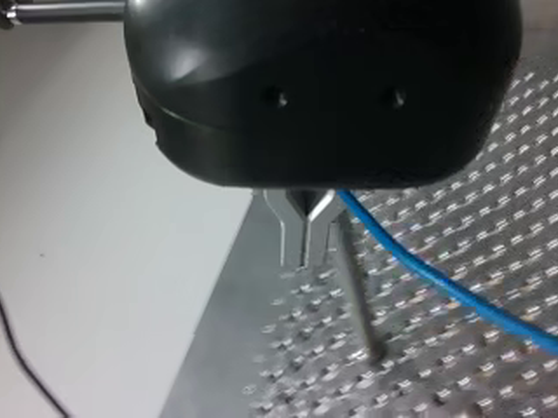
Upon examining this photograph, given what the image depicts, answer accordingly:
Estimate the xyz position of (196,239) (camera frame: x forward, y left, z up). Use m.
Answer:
(0.391, 0.062, -0.023)

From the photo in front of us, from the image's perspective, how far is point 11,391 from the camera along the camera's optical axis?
346 millimetres

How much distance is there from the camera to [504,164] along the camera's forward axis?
1.213 feet

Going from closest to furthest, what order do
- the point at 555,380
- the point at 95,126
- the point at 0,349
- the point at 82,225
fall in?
1. the point at 555,380
2. the point at 0,349
3. the point at 82,225
4. the point at 95,126

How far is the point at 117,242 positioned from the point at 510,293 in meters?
0.277

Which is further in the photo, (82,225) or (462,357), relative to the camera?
(82,225)

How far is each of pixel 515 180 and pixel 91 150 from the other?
0.357 meters

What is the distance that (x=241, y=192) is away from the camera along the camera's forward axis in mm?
414

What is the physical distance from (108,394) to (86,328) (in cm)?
5.7

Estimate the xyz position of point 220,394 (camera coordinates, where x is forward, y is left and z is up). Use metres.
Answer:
(0.307, 0.034, -0.109)

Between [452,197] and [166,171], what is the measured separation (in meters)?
0.231

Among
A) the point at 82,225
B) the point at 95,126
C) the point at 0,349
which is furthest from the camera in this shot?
the point at 95,126

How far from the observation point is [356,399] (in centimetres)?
28.8

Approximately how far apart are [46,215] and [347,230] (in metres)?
0.321

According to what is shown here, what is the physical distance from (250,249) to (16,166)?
271mm

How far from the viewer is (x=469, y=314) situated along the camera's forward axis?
1.002 ft

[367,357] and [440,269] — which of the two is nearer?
[367,357]

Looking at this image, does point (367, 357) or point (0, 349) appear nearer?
point (367, 357)

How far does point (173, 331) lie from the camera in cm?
34.4

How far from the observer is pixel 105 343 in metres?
0.350

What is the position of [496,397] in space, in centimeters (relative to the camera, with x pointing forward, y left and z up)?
(27.3, -11.1, -9.7)

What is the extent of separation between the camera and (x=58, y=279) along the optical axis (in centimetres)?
39.6

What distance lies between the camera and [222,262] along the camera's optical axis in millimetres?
372
